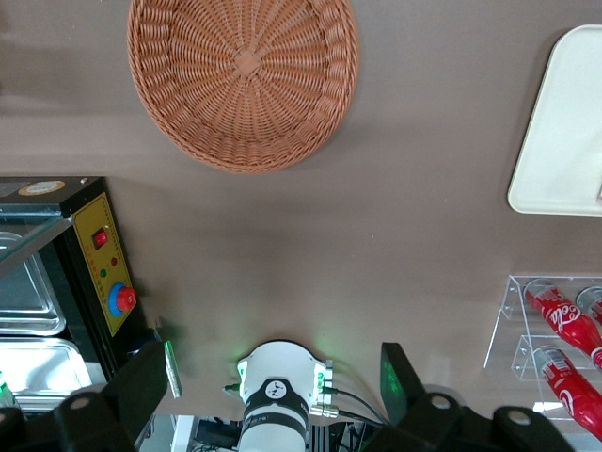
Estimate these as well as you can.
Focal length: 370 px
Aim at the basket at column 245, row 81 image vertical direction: Up.
